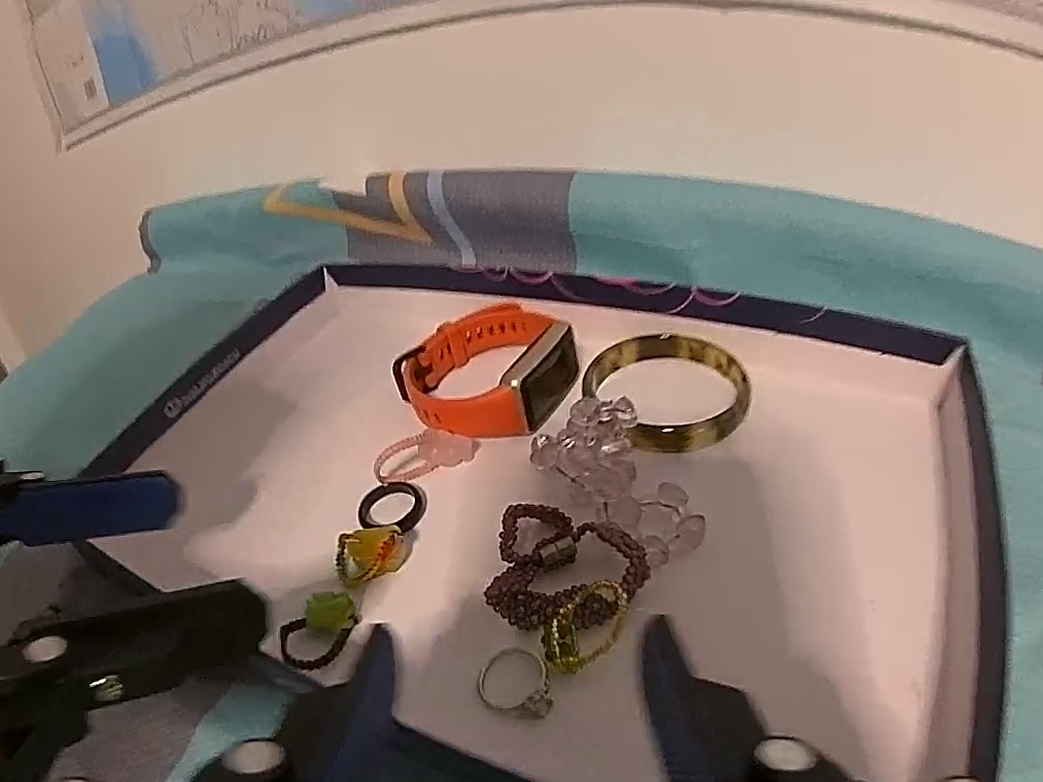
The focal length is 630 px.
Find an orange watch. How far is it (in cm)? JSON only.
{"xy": [543, 376], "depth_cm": 21.9}
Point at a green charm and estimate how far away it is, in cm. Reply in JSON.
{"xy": [332, 613], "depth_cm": 17.5}
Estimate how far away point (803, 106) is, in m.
0.232
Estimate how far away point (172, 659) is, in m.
0.106
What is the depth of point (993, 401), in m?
0.199
